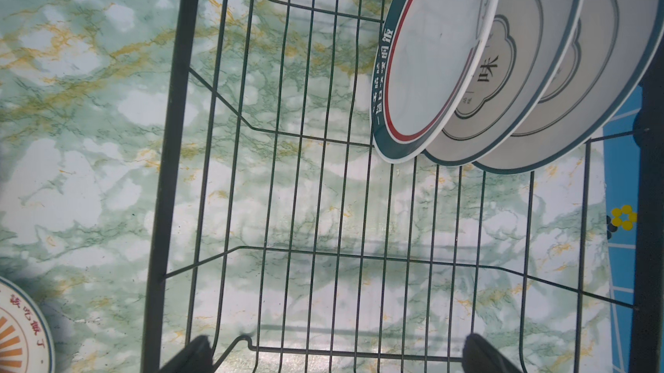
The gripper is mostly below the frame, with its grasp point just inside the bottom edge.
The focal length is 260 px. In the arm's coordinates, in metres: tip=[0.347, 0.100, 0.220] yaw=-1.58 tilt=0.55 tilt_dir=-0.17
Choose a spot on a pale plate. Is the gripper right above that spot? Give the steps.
Pale plate: pixel (625, 10)
Where the gripper would land: (313, 265)
Offset right in the image ≈ 0.195 m
Offset up in the image ≈ 0.176 m
Image right, in the arm's axes = (cos(yaw), sin(yaw)) = (cos(-1.58), sin(-1.58)) = (-0.009, -1.000)
Image up, in the arm's axes = (-sin(yaw), cos(yaw)) = (1.000, -0.009)
Move = offset right × image right + offset up × image up = 0.195 × (-0.009, -1.000) + 0.176 × (1.000, -0.009) = (0.174, -0.197) m
New position = tip + move = (0.347, 0.100) + (0.174, -0.197) = (0.521, -0.097) m
Length of the move = √(0.174² + (-0.197)²) = 0.263 m
Lined up (within 0.02 m)? 0.263 ≥ 0.02, so no
